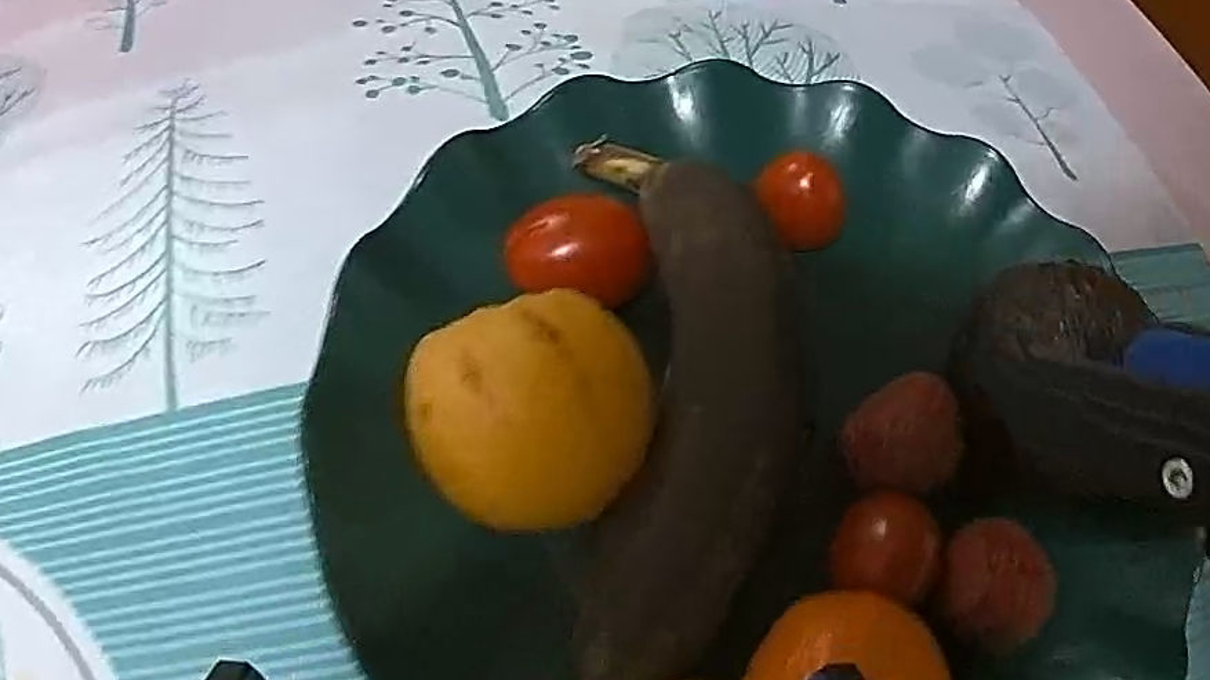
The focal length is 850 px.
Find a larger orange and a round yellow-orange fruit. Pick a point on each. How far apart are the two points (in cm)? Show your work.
Larger orange: pixel (857, 636), depth ≈ 15.6 cm
Round yellow-orange fruit: pixel (530, 406), depth ≈ 16.3 cm
Offset in the image plane ≈ 7.9 cm
Depth offset = 16.3 - 15.6 = 0.7 cm
Distance = sqrt(offset in the image plane^2 + depth offset^2) = sqrt(7.9^2 + 0.7^2) = 7.9 cm
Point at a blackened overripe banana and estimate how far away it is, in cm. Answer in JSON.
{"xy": [701, 421], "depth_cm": 17.8}
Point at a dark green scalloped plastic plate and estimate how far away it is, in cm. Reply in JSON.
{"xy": [918, 185], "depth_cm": 23.6}
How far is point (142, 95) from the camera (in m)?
0.280
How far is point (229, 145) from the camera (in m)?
0.265
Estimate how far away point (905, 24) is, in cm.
30.1
